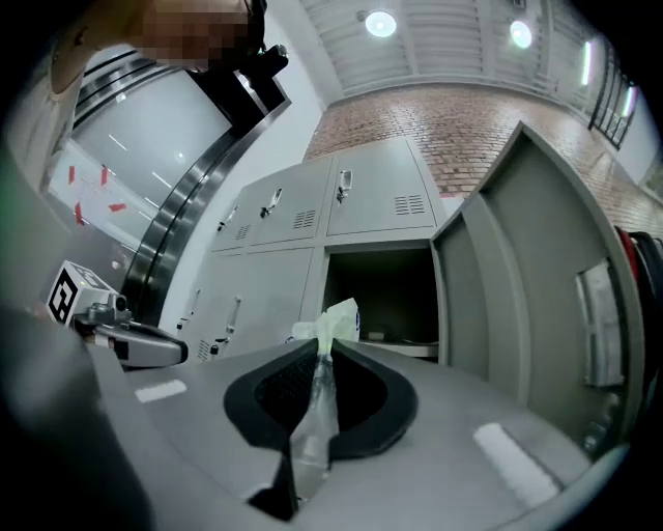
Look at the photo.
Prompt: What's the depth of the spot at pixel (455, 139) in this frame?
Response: 89.2 cm, roughly.

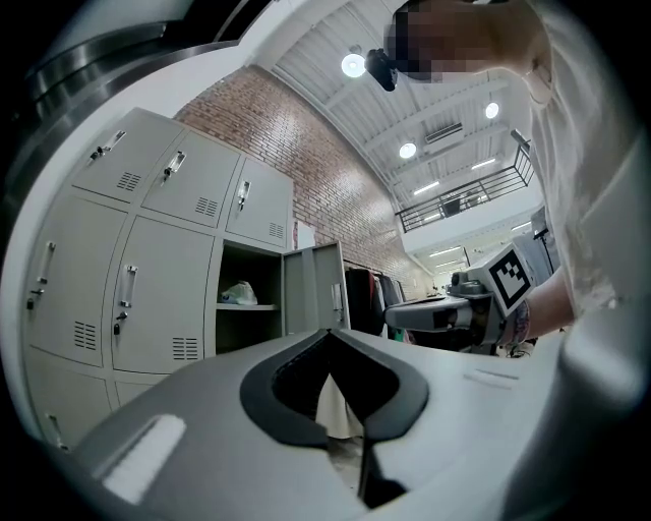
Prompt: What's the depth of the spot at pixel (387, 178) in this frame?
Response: 484.1 cm, roughly.

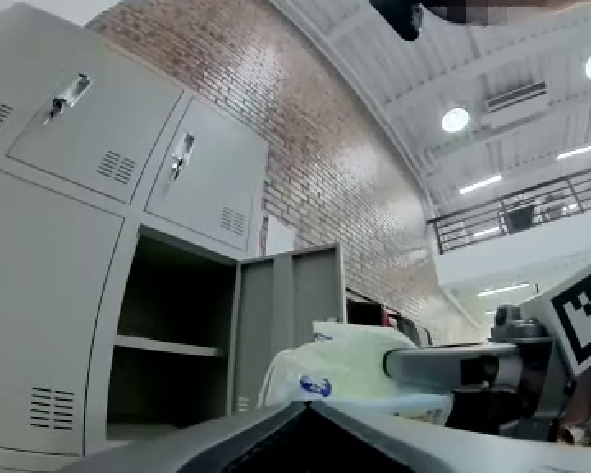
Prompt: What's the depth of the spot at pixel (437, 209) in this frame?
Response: 541.6 cm, roughly.

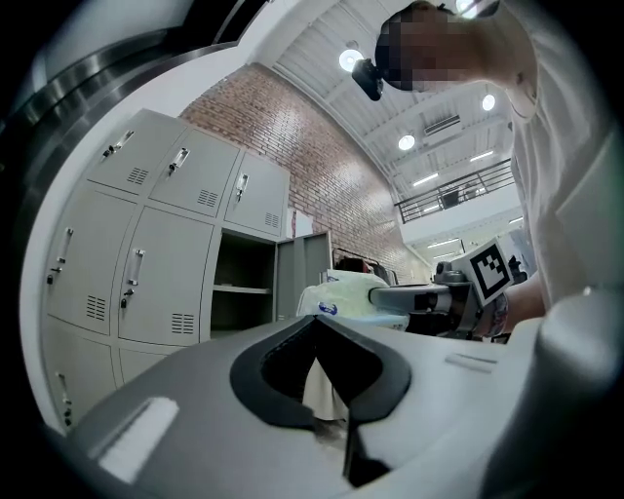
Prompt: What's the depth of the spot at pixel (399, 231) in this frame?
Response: 424.2 cm, roughly.

